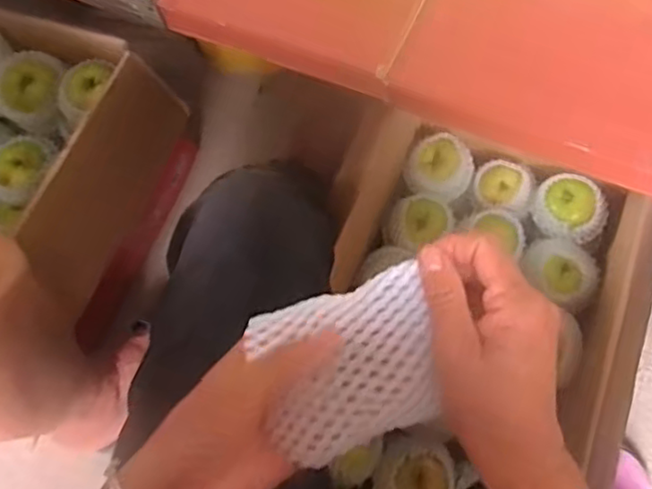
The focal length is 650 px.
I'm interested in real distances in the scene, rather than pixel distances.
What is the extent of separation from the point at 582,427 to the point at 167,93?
1.859 feet

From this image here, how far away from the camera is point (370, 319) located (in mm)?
346

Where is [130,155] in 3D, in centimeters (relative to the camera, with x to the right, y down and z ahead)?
(-22.0, -10.9, 77.3)

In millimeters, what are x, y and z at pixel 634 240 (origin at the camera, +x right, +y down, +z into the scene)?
(296, -5, 597)

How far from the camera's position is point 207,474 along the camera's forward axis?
1.100 ft

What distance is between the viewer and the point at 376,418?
34.0 cm

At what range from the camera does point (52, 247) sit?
0.728 meters

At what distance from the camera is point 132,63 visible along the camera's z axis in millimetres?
738

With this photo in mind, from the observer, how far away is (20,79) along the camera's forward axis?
0.797 metres

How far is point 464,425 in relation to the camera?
324mm

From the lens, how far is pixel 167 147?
81.0 cm

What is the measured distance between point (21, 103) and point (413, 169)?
481 mm

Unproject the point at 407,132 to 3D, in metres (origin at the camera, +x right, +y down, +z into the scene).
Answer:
(0.097, -0.133, 0.737)

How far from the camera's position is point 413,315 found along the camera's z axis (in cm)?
34.6
